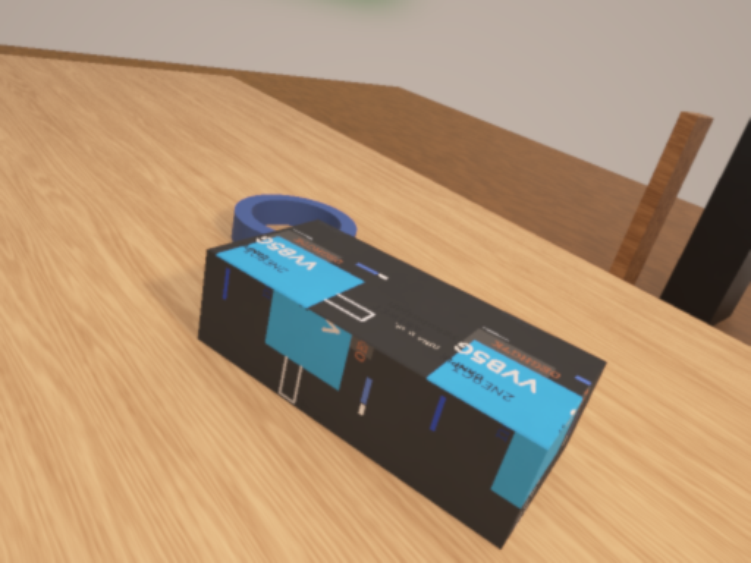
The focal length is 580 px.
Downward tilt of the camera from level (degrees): 26
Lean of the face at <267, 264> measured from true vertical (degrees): 90
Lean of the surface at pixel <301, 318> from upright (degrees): 0
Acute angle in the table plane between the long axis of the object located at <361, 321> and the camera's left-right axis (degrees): 35
